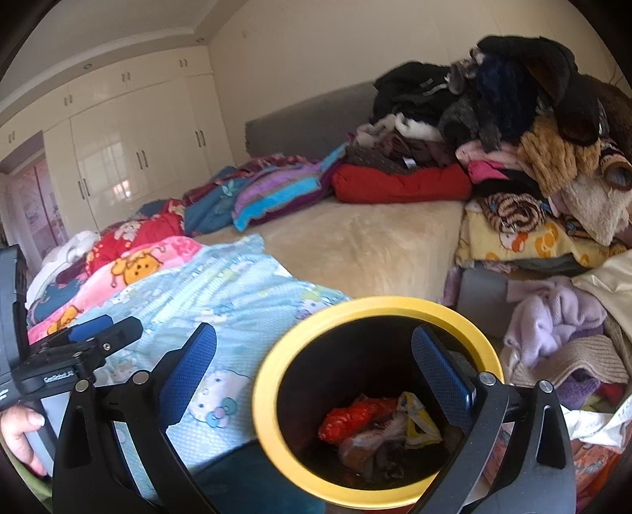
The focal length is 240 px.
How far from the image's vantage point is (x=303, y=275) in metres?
0.496

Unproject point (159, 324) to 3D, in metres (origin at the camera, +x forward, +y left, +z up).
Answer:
(0.429, 0.330, -0.139)

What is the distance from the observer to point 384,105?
0.898 m

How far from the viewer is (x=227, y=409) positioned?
26.0 cm

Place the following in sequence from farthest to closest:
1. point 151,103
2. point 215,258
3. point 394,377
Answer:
point 151,103, point 215,258, point 394,377

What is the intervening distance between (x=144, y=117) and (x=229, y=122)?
1.146 metres

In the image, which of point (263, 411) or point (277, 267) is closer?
point (263, 411)

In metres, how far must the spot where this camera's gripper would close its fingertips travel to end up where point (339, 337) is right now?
0.212

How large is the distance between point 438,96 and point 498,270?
654 millimetres

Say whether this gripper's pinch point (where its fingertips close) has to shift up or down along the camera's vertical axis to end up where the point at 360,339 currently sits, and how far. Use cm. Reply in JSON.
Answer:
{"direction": "down", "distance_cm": 7.9}

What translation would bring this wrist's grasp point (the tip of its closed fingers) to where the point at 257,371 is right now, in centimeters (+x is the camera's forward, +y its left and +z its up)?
(17.5, 8.0, -11.7)

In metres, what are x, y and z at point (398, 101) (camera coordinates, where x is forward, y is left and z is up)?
(0.828, -0.357, 0.672)

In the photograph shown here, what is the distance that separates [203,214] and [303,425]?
945 millimetres

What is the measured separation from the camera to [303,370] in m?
0.302

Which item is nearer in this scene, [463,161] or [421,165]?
[463,161]

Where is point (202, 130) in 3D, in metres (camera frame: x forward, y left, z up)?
(2.562, 1.434, 1.654)

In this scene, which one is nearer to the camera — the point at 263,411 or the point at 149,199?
the point at 263,411

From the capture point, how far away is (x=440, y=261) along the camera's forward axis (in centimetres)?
64.7

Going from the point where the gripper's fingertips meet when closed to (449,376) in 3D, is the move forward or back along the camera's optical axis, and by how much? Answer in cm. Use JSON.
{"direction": "back", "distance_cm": 5.5}

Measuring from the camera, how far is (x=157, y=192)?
2.370 metres

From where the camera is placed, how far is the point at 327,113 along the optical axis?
4.935 ft

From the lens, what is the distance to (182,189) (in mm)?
2599

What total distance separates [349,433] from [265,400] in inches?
7.84

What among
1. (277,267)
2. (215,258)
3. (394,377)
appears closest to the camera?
(394,377)

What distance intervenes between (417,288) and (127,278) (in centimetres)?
87.0

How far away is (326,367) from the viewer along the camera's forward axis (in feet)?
1.092

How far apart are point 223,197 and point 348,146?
23.57 inches
